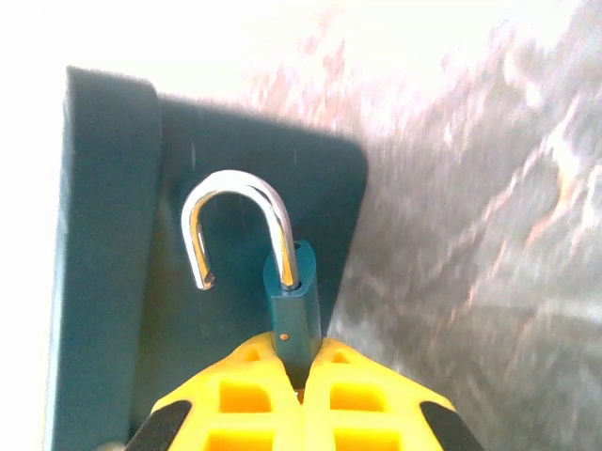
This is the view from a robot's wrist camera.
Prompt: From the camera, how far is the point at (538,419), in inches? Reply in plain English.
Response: The point at (538,419) sits about 2.9 inches away.

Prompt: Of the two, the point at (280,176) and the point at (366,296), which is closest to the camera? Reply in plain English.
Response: The point at (280,176), I think.

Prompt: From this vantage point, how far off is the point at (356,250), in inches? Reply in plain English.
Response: Looks like 4.3 inches.

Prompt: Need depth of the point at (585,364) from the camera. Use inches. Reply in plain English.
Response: Estimated at 2.6 inches.

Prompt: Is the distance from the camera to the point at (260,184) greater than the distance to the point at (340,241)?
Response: No

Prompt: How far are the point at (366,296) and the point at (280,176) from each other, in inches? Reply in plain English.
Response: I'd say 1.8 inches.

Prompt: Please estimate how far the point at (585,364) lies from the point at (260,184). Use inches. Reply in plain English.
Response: About 2.7 inches apart.

